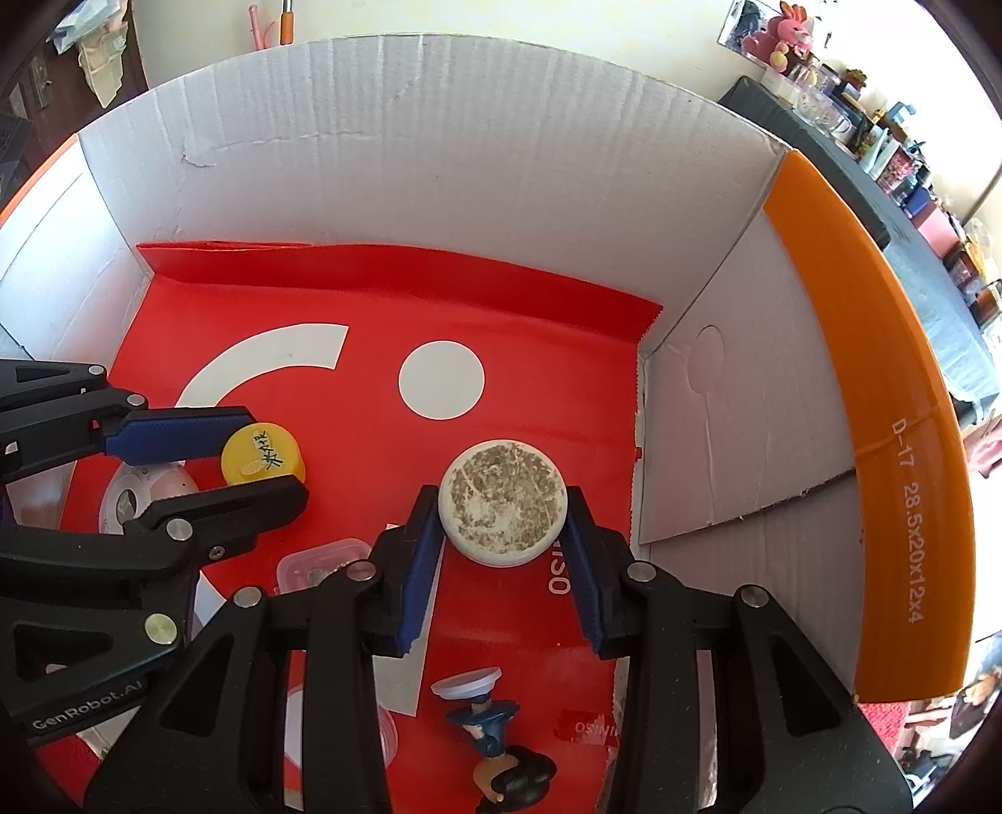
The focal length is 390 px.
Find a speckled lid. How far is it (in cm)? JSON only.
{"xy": [503, 501], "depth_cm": 9.8}
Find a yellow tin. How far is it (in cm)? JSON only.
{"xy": [263, 454], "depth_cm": 11.2}
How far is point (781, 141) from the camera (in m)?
0.067
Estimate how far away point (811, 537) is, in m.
0.057
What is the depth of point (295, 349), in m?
0.143
